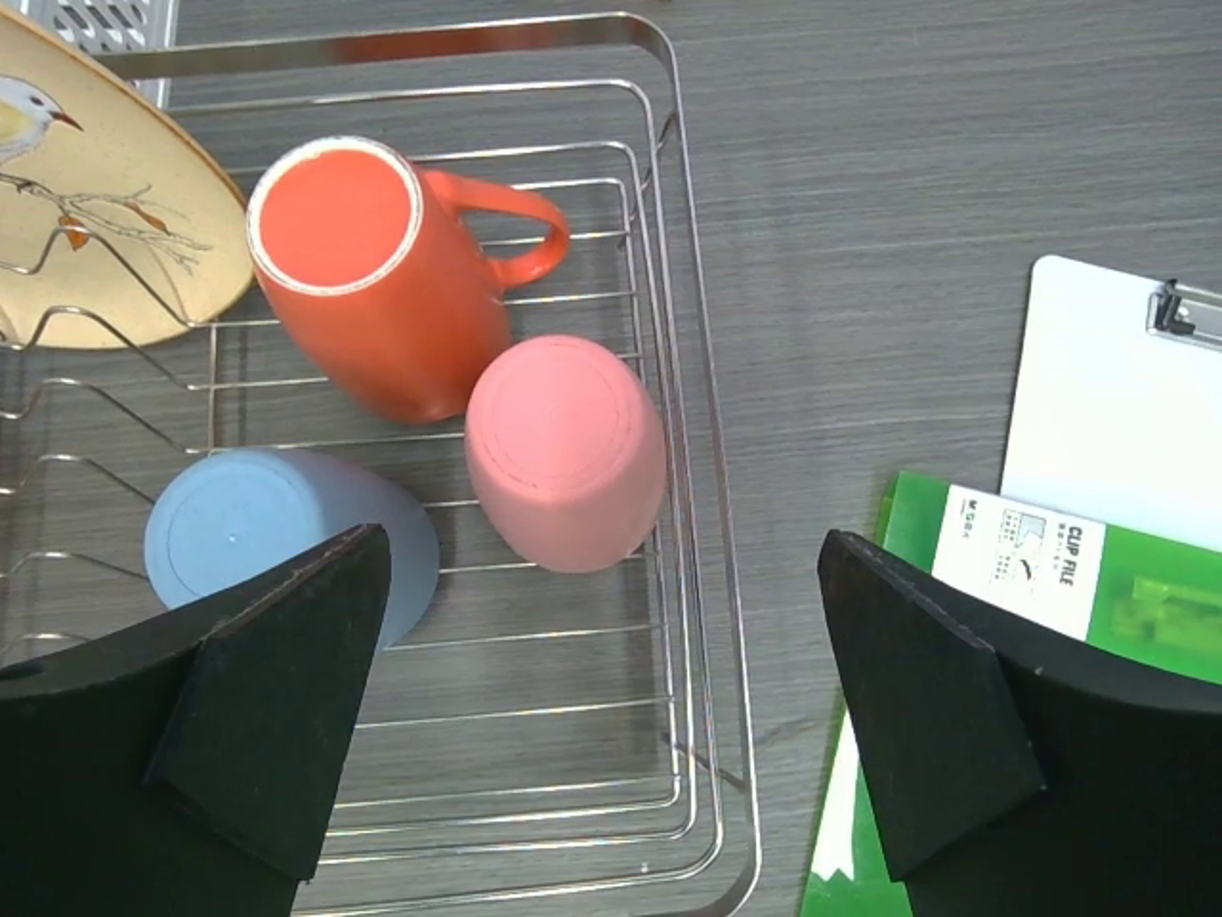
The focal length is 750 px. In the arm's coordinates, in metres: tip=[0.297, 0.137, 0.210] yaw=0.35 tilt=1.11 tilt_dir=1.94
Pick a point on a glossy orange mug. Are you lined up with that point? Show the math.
Glossy orange mug: at (375, 276)
Going straight down, the gripper lands at: (623, 599)
Error right in the image ≈ -0.072 m
Error up in the image ≈ 0.090 m
Image right, in the arm's axes = (cos(yaw), sin(yaw)) = (cos(0.35), sin(0.35)) = (0.939, 0.343)
Image up, in the arm's axes = (-sin(yaw), cos(yaw)) = (-0.343, 0.939)
Move = error right * image right + error up * image up = -0.072 * (0.939, 0.343) + 0.090 * (-0.343, 0.939) = (-0.098, 0.060) m
New position = tip + move = (0.297, 0.137) + (-0.098, 0.060) = (0.199, 0.197) m
Length of the move = sqrt((-0.098)^2 + 0.060^2) = 0.115 m
Lined up (within 0.02 m)? 0.115 >= 0.02, so no
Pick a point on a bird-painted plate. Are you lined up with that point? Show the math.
Bird-painted plate: at (100, 170)
Going straight down, the gripper lands at: (623, 599)
Error right in the image ≈ -0.185 m
Error up in the image ≈ 0.144 m
Image right, in the arm's axes = (cos(yaw), sin(yaw)) = (cos(0.35), sin(0.35)) = (0.939, 0.343)
Image up, in the arm's axes = (-sin(yaw), cos(yaw)) = (-0.343, 0.939)
Move = error right * image right + error up * image up = -0.185 * (0.939, 0.343) + 0.144 * (-0.343, 0.939) = (-0.223, 0.072) m
New position = tip + move = (0.297, 0.137) + (-0.223, 0.072) = (0.074, 0.209) m
Length of the move = sqrt((-0.223)^2 + 0.072^2) = 0.234 m
Lined up (within 0.02 m)? 0.234 >= 0.02, so no
